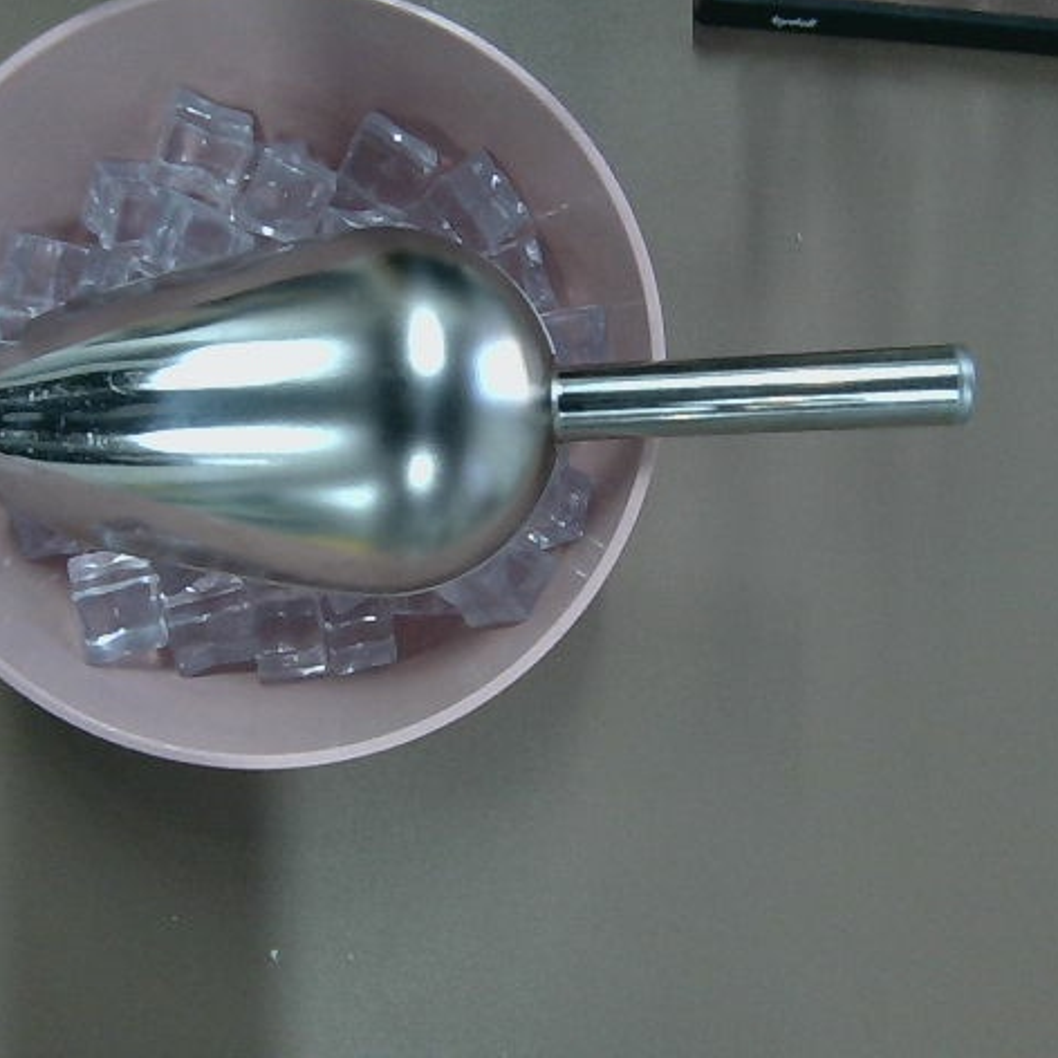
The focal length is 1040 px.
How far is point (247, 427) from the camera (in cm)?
25.0
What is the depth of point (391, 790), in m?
0.35
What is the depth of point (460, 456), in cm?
24.7
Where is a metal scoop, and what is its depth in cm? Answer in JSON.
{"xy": [335, 413], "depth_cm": 24.7}
